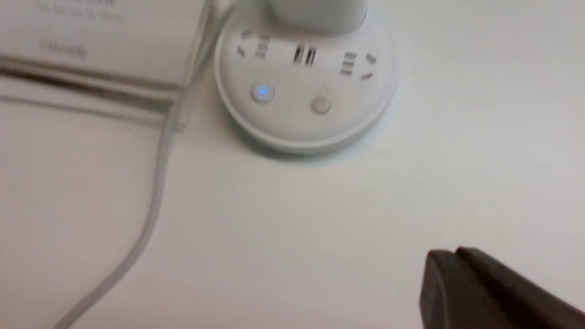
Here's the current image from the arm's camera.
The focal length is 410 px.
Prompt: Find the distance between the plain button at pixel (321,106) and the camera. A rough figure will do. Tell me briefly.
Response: Roughly 29 cm from the viewpoint.

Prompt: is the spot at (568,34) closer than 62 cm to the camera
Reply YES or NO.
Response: YES

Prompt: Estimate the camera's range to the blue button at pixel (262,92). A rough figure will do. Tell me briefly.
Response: Estimated at 29 cm.

